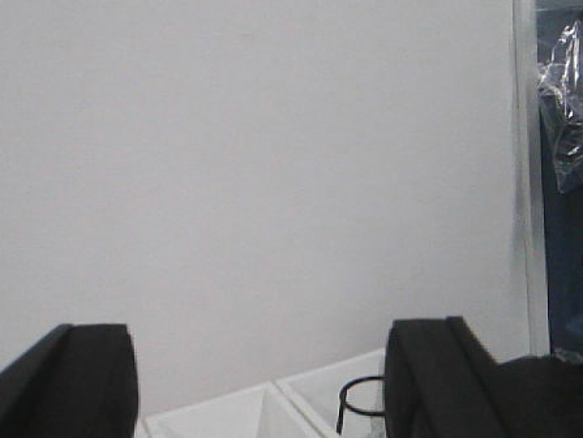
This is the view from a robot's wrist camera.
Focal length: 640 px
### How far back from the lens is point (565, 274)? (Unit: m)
Its depth is about 0.979 m.

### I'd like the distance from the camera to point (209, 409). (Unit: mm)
Looks like 746 mm.

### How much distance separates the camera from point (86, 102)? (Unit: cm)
Roughly 68.8 cm from the viewpoint.

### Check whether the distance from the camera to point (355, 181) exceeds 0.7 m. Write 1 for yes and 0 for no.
1

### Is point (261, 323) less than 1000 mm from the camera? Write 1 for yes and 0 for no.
1

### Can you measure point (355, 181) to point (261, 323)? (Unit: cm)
Roughly 22.1 cm in a straight line.

